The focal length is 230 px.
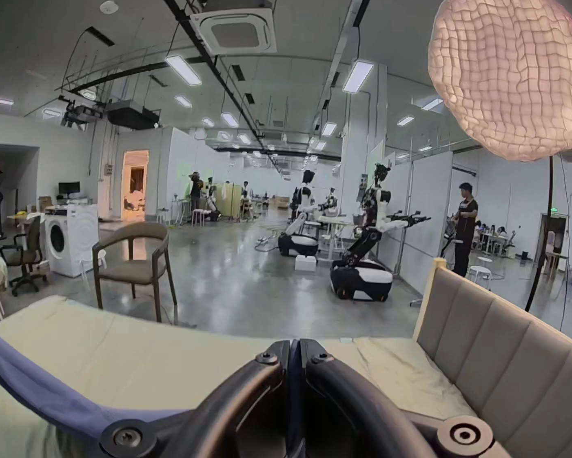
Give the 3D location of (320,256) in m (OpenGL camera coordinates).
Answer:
(0.593, -0.486, -3.991)

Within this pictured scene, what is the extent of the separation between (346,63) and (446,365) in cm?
714.5

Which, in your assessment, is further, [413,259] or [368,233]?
[413,259]

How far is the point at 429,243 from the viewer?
2.40 m

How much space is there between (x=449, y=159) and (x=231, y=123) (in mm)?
6779

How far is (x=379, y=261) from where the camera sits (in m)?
3.97

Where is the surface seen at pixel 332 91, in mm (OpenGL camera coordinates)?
(1383, 4279, -6323)

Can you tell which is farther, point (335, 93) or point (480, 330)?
point (335, 93)

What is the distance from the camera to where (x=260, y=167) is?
7689 millimetres

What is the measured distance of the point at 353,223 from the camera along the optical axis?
3.53m

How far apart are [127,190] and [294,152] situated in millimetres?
5899

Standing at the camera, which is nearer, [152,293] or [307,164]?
[152,293]

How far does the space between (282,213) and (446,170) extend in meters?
5.68

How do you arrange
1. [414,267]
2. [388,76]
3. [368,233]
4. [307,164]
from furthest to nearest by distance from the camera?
[307,164] > [388,76] > [414,267] > [368,233]

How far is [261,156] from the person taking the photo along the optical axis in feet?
25.14

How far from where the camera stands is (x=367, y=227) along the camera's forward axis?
8.147 feet

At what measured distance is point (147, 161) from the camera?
649.5 centimetres

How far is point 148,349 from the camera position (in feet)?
2.27

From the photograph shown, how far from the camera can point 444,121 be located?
6695 mm

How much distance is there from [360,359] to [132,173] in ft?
27.99

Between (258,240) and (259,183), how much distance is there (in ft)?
9.75

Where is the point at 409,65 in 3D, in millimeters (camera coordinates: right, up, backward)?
(3232, 4517, -4707)

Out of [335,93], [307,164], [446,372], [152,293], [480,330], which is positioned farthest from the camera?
[307,164]
